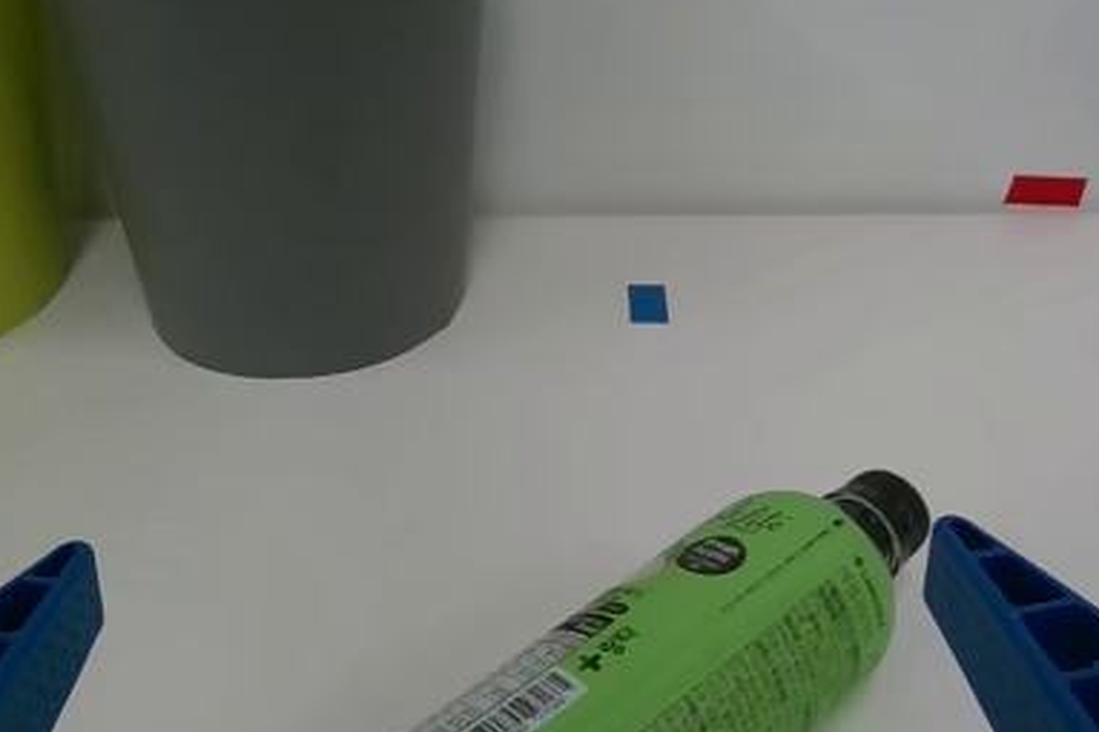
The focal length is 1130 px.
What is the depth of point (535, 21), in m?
0.617
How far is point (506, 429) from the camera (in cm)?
47.4
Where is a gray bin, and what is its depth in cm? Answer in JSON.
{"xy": [276, 67], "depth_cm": 43.2}
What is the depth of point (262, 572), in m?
0.399
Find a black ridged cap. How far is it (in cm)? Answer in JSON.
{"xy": [890, 512], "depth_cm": 35.8}
